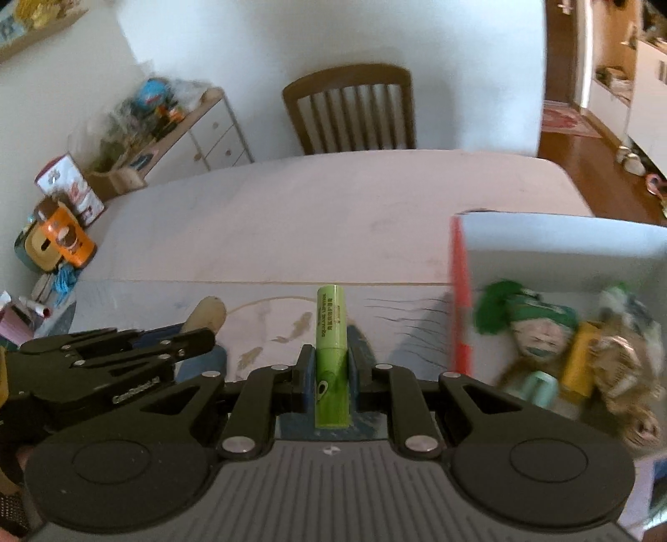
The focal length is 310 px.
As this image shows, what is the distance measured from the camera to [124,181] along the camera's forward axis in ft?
2.386

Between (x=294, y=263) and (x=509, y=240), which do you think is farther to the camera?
(x=294, y=263)

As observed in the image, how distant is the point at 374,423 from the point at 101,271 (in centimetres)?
61.4

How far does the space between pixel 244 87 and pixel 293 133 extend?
0.296m

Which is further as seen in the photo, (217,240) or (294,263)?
(217,240)

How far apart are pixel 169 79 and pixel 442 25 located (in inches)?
44.13

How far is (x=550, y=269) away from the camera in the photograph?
0.266 meters

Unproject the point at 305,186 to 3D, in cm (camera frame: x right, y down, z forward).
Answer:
(-4.4, -15.5, 51.3)

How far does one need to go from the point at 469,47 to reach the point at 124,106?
131.9 centimetres

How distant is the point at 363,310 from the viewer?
0.341 meters

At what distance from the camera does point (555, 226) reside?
0.228m

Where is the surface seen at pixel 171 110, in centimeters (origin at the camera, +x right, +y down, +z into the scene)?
(-59.8, -63.0, 93.5)

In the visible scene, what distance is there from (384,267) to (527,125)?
112.9cm

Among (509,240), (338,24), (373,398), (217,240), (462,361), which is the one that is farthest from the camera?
(338,24)

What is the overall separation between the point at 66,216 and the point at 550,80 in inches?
128.79

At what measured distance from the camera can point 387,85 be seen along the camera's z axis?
0.897 meters

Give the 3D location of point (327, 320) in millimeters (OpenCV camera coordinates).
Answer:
(-2, 21, 152)

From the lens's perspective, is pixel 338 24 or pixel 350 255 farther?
pixel 338 24

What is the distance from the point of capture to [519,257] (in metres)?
0.266

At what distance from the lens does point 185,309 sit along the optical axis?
405 millimetres

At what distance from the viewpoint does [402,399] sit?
77 mm

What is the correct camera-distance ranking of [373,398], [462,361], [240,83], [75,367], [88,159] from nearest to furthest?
[373,398]
[75,367]
[462,361]
[88,159]
[240,83]

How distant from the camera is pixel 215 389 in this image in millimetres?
81
